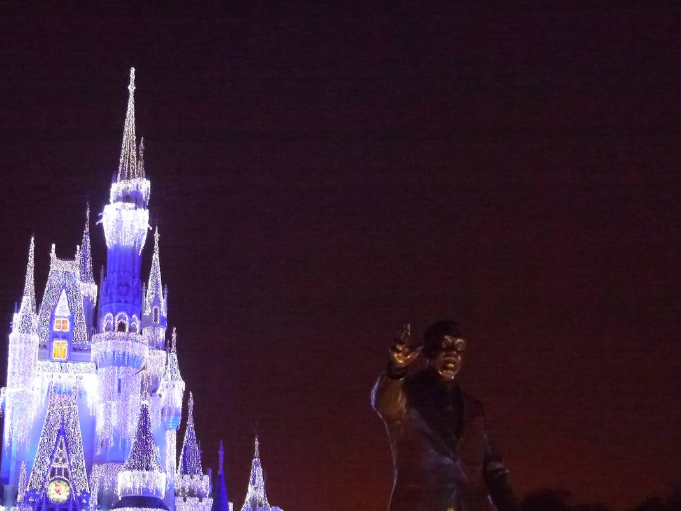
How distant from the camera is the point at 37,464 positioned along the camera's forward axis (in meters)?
47.2

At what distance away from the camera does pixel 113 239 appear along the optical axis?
5935cm

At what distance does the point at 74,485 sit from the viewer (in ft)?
155

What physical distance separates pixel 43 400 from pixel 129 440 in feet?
15.7

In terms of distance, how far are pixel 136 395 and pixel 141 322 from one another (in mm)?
4694

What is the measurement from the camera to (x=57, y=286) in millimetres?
56488

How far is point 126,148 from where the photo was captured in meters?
63.2

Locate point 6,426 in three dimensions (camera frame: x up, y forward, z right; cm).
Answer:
(-850, 5267, -1664)

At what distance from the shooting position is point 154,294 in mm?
59447

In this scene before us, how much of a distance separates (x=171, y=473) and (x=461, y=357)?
50.1 meters

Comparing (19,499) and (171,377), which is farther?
(171,377)

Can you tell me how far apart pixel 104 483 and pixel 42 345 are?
8.49 metres

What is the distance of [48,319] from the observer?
55.3 m

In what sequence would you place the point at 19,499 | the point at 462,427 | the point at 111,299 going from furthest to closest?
the point at 111,299
the point at 19,499
the point at 462,427

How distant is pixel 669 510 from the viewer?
4914 centimetres

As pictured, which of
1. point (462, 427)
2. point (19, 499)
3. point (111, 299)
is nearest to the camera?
point (462, 427)

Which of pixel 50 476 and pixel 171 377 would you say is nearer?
pixel 50 476

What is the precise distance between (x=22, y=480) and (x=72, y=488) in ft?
9.83

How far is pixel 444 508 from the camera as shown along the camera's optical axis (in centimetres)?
618

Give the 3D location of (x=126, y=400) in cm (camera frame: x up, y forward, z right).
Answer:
(-724, 5354, -1068)

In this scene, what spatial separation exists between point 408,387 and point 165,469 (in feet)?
160

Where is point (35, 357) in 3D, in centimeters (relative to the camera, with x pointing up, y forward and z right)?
(-510, 5371, -1537)

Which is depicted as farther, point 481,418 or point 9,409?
point 9,409
